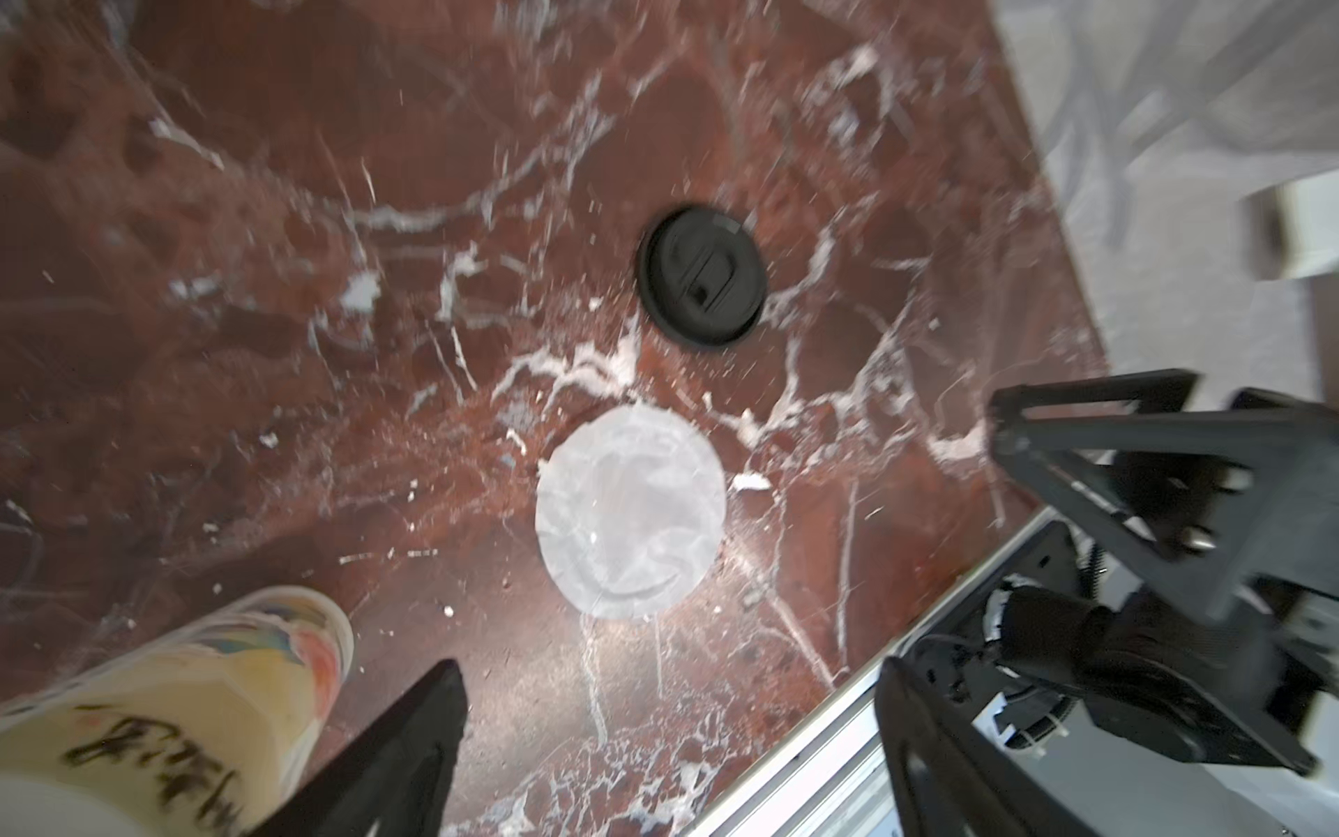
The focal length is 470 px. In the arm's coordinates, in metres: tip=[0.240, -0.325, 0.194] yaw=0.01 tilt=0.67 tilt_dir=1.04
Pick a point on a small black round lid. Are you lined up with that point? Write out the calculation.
Small black round lid: pixel (699, 263)
Spot straight below the gripper: (547, 545)
Offset right in the picture ≈ 0.086 m
Offset up in the picture ≈ 0.155 m
Picture right, in the arm's axes = (cos(yaw), sin(yaw)) = (cos(0.01), sin(0.01)) = (1.000, 0.010)
Picture up, in the arm's axes = (-sin(yaw), cos(yaw)) = (-0.010, 1.000)
Move = offset right × picture right + offset up × picture up = 0.086 × (1.000, 0.010) + 0.155 × (-0.010, 1.000) = (0.084, 0.156) m
Goal = tip + move = (0.240, -0.325) + (0.084, 0.156) = (0.324, -0.169) m
Length of the move = √(0.084² + 0.156²) = 0.177 m
Lined up (within 0.02 m)? 0.177 ≥ 0.02, so no
